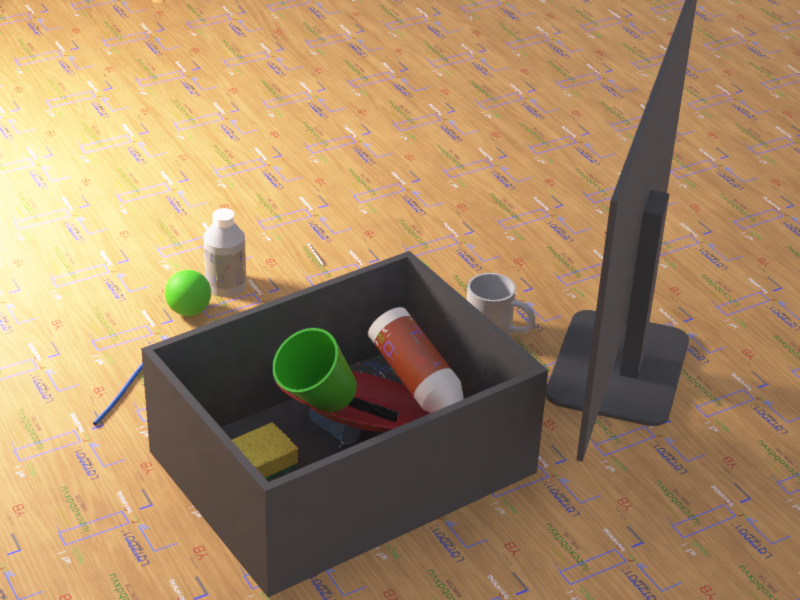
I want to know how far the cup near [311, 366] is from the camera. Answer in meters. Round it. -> 2.0 meters.
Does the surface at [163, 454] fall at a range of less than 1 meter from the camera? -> No.
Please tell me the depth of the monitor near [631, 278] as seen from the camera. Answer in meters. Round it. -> 2.1 meters.
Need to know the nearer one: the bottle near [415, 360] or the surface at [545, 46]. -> The bottle near [415, 360].
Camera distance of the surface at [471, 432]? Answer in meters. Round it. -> 1.9 meters.
